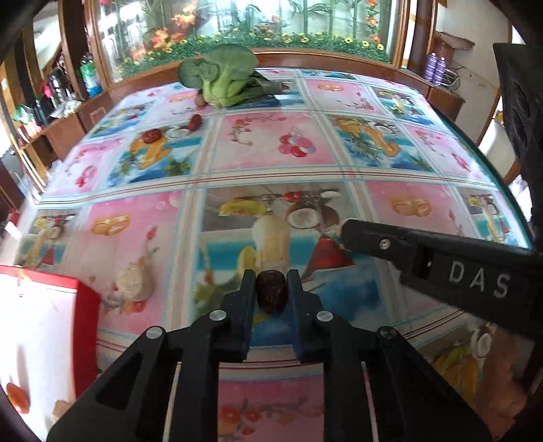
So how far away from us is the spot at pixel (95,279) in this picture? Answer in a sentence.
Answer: Along the camera's viewing axis, the spot at pixel (95,279) is 12.3 cm out.
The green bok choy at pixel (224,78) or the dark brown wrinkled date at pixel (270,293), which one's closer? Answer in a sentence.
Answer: In this photo, of the dark brown wrinkled date at pixel (270,293) and the green bok choy at pixel (224,78), the one closer to the camera is the dark brown wrinkled date.
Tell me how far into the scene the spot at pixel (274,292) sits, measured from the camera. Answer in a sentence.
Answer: The estimated depth of the spot at pixel (274,292) from the camera is 10.9 cm.
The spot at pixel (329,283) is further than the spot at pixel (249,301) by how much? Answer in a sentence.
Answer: Along the optical axis, the spot at pixel (329,283) lies beyond the spot at pixel (249,301) by 3.5 cm.
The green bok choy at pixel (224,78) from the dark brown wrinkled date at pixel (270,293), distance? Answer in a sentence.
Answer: The dark brown wrinkled date at pixel (270,293) lies at a distance from the green bok choy at pixel (224,78) of about 28.4 cm.
